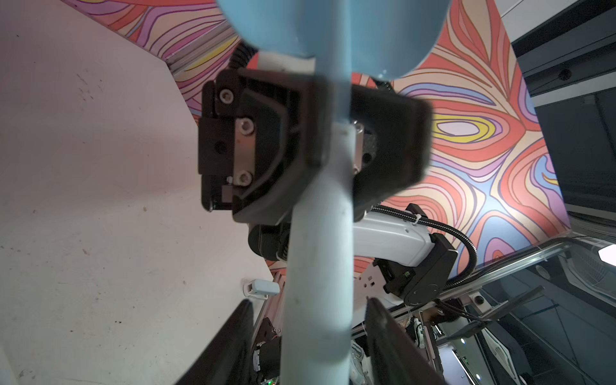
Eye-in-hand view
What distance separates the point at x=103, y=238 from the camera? about 0.278 meters
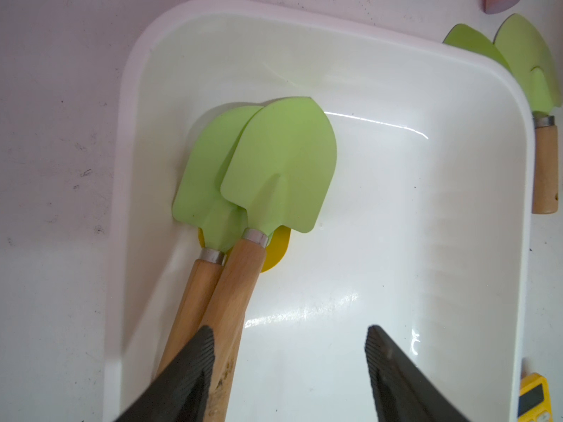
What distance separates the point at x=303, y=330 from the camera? about 0.195 meters
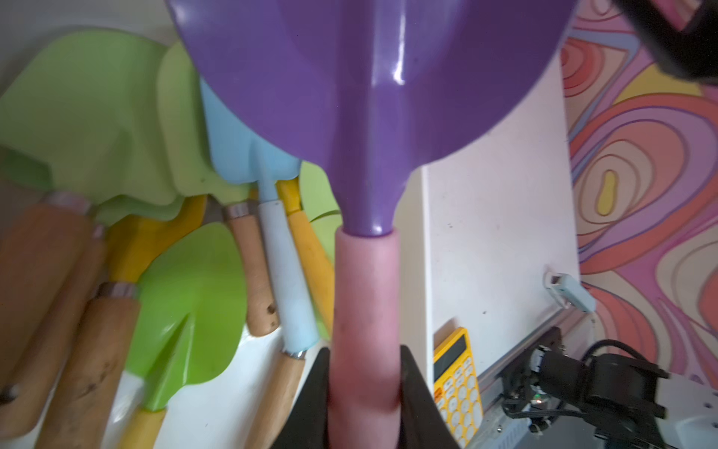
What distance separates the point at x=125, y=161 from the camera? about 0.132 meters
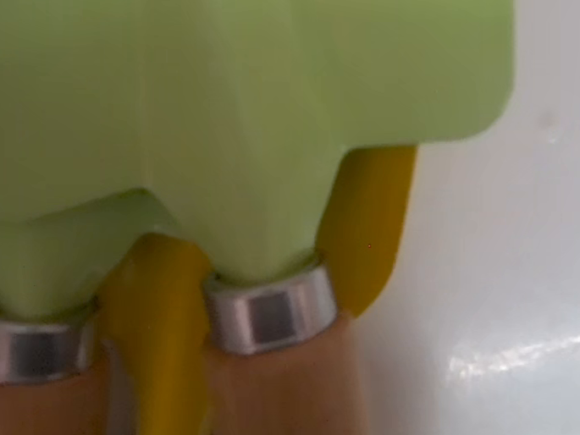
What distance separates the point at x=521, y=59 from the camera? about 0.090 meters
